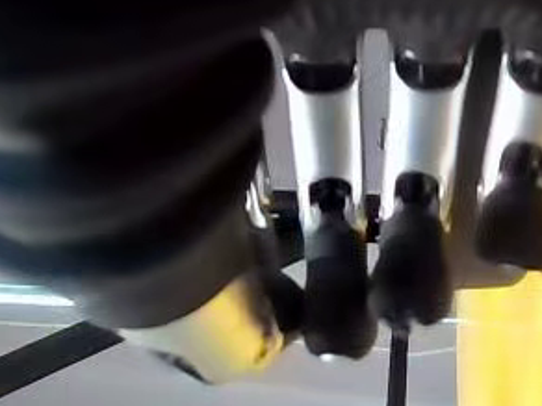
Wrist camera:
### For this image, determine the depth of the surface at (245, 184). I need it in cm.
8.8 cm

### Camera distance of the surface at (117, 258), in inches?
3.2 in

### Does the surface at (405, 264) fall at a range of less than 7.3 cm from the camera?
No

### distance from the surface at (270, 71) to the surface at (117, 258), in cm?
3.2 cm

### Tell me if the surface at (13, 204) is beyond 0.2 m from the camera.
No

